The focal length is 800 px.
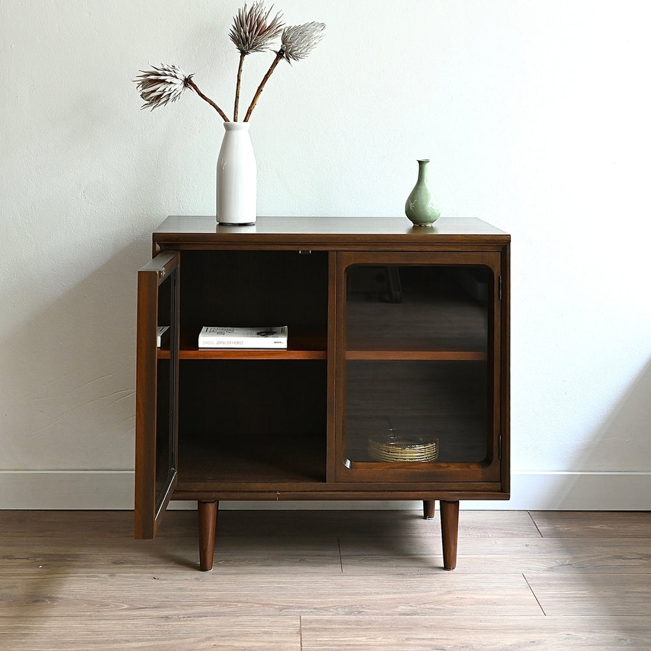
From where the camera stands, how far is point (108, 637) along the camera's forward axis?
1501 mm

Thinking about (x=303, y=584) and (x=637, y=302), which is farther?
(x=637, y=302)

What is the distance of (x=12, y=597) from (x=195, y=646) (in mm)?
433

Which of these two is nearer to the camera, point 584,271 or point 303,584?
point 303,584

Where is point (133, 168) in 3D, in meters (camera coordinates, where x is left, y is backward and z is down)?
(0.48, -2.01, -0.39)

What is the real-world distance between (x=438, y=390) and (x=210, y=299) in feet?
1.99

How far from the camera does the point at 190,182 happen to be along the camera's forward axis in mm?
2016

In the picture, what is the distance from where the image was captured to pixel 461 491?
1.73 m

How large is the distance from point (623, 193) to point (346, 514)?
1100 millimetres

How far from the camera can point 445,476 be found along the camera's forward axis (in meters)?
1.72

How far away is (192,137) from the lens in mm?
1995

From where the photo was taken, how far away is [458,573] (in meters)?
1.78

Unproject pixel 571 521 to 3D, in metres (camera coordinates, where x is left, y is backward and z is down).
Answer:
(-0.64, -2.08, 0.51)

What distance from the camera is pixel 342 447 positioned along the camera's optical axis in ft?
5.62

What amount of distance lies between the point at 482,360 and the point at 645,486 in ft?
2.53

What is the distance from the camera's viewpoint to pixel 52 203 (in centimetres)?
201

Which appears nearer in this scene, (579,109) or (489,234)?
(489,234)

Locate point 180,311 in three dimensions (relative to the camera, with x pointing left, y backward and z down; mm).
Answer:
(341, -1865, -33)

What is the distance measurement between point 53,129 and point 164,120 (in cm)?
28

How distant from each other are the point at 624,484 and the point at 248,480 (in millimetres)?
1058

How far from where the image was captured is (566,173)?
2037 mm
